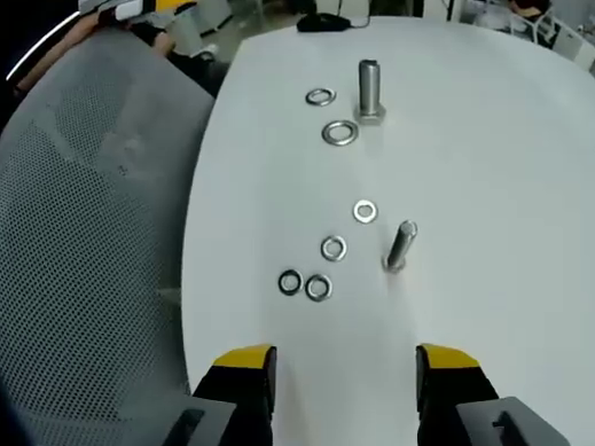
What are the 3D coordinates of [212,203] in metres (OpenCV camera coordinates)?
(-0.084, -0.020, 0.230)

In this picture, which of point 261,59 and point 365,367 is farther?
point 261,59

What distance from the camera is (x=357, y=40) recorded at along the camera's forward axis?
1.092 ft

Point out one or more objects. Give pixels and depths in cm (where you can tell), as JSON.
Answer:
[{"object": "white table", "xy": [505, 172], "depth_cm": 16.7}, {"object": "black mouse", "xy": [327, 20]}, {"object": "grey mesh chair", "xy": [80, 195]}]

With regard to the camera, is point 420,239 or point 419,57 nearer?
point 420,239

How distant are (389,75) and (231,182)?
9.54 inches

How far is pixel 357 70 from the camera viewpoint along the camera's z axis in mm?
280

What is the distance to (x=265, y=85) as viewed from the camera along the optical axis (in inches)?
12.14

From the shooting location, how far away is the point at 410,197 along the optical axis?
7.12 inches

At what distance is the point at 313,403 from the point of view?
0.13m

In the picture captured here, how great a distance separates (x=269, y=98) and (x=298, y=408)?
13.11 inches

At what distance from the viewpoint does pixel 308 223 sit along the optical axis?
0.19m

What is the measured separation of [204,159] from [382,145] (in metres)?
0.20

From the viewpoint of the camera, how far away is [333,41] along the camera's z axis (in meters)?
0.34

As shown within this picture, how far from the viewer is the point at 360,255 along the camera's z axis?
17.2 centimetres

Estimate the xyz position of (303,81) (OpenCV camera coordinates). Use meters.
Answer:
(0.001, -0.191, 0.290)

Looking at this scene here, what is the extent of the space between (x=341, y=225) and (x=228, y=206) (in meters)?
0.11

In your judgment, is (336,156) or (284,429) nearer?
(284,429)
